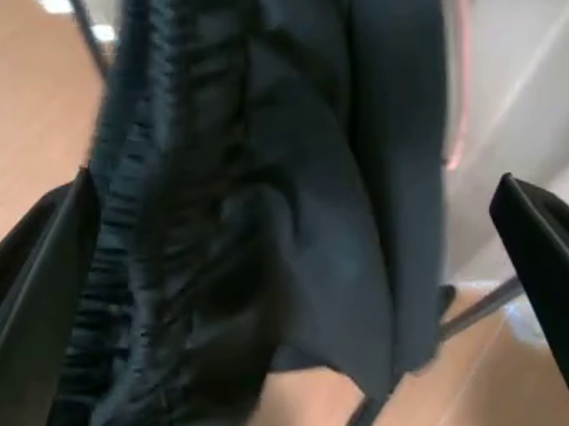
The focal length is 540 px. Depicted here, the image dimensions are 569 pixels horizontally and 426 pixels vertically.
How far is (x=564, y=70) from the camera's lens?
0.663 metres

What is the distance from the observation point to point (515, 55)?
689 millimetres

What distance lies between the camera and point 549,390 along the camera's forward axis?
118.9cm

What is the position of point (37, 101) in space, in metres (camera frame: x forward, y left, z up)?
(1.470, 0.690, 0.310)

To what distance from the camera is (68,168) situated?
4.531ft

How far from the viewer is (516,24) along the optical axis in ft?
2.090

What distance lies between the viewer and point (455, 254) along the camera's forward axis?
1117 mm

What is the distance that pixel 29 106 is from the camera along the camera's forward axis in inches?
57.51

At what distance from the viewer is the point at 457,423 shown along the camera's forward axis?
3.791 feet

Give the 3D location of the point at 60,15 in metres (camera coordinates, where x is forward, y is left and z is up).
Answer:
(1.601, 0.679, 0.598)

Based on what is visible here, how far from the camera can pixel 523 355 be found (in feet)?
3.994

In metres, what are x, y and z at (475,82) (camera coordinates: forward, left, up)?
(0.736, -0.254, 0.175)
